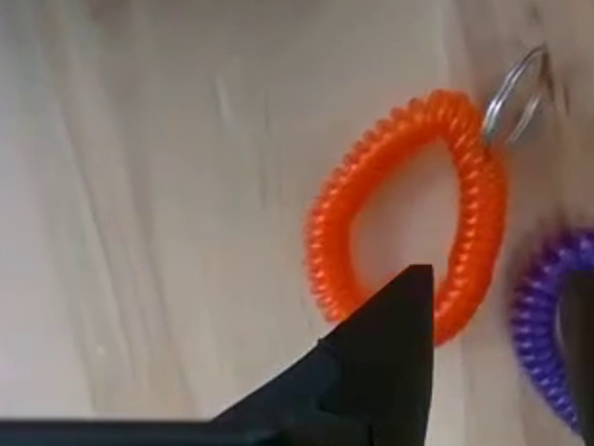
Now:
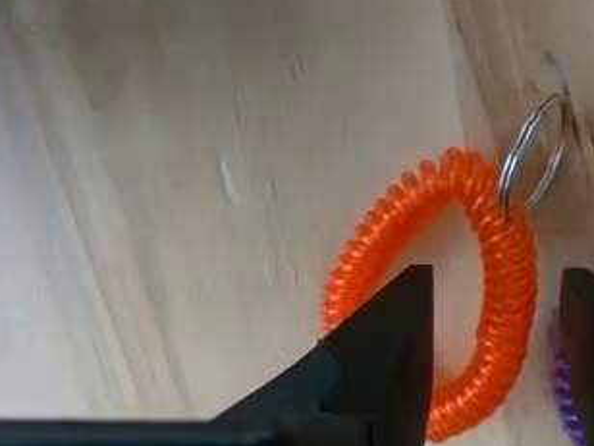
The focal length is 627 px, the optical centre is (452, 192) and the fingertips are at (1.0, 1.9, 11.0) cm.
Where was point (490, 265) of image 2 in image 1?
[465, 199]
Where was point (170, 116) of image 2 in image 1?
[172, 39]
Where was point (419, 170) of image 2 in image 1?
[408, 107]
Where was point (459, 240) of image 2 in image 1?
[440, 169]
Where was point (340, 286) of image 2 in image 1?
[324, 210]
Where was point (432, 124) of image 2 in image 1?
[418, 61]
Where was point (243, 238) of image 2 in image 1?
[233, 160]
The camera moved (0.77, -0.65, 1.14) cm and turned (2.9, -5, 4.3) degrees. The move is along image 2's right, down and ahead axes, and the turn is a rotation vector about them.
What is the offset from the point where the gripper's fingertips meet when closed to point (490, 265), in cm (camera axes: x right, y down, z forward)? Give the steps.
Same point in image 1: (465, 199)
Lens distortion: small
With the camera's turn undone = (465, 199) rotated by (-2.9, 5, -4.3) degrees = (522, 228)
Disparity in y = 228 − 265 = -37 px
Pixels from centre = 228 − 192 = 36 px
Depth = (focal length × move down − pixels from centre × move ahead) / disparity = (627 × (-0.65) − 36 × 1.14) / (-37) = (-407.55 − 41.04) / (-37) = -448.59 / (-37) = 12.1 cm
Right of the camera = (x − centre x) × depth / focal length = (490 − 452) × 12.1 / 627 = 0.7 cm
Down from the camera = (y − centre y) × depth / focal length = (265 − 192) × 12.1 / 627 = 1.4 cm
Offset = (right, down, depth) − fingertips = (0.7, 1.4, 12.1) − (1.0, 1.9, 11.0) = (-0.3, -0.5, 1.1) cm
Between the fingers? maybe
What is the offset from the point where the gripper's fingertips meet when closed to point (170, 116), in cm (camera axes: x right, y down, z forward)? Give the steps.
Same point in image 1: (172, 39)
Lens distortion: small
With the camera's turn undone = (172, 39) rotated by (-2.9, 5, -4.3) degrees = (229, 95)
Disparity in x = 229 − 170 = 59 px
Pixels from centre = 229 − 452 = -223 px
Depth = (focal length × move right − pixels from centre × move ahead) / disparity = (627 × 0.77 − (-223) × 1.14) / 59 = (482.79 − (-254.22)) / 59 = 737.01 / 59 = 12.5 cm
Right of the camera = (x − centre x) × depth / focal length = (170 − 452) × 12.5 / 627 = -5.6 cm
Down from the camera = (y − centre y) × depth / focal length = (116 − 192) × 12.5 / 627 = -1.5 cm
Offset = (right, down, depth) − fingertips = (-5.6, -1.5, 12.5) − (1.0, 1.9, 11.0) = (-6.6, -3.4, 1.5) cm
Between the fingers? no
